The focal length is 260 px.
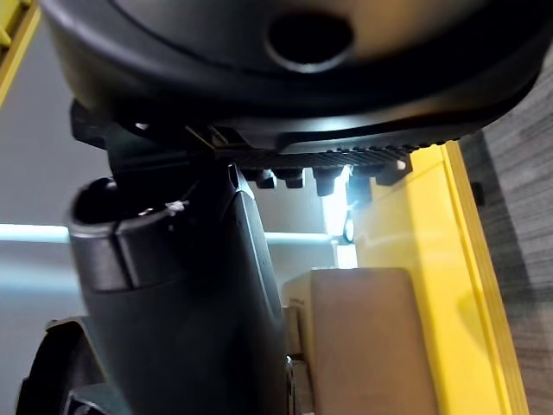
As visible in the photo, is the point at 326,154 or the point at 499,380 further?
the point at 499,380

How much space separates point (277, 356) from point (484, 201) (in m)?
0.89

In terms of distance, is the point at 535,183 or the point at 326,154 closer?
the point at 326,154

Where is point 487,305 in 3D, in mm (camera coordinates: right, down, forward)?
(406, 185, 511)

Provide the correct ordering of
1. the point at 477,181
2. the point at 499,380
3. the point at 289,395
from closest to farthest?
the point at 289,395
the point at 499,380
the point at 477,181

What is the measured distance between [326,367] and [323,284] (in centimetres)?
17.9

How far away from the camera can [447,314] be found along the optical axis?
58.2 cm

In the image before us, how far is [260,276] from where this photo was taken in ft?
0.23

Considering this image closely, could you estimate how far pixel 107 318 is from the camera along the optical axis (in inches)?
1.96

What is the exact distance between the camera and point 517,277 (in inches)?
25.69

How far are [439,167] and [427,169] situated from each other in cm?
3.5

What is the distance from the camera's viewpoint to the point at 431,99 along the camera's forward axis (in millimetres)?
50

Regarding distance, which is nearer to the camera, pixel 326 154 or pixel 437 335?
pixel 326 154

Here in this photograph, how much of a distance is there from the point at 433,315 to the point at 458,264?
0.15m

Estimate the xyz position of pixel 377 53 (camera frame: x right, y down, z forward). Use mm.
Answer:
(17, -28, 46)

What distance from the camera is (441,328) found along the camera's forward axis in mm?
594

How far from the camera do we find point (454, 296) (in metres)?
0.57

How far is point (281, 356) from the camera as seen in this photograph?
0.08 metres

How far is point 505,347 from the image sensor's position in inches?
20.12

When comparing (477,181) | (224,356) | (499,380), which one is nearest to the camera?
(224,356)

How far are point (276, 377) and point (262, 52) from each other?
0.08 metres

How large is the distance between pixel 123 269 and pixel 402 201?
77.1cm

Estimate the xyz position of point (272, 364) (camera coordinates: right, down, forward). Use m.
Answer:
(-0.002, 0.043, 0.073)
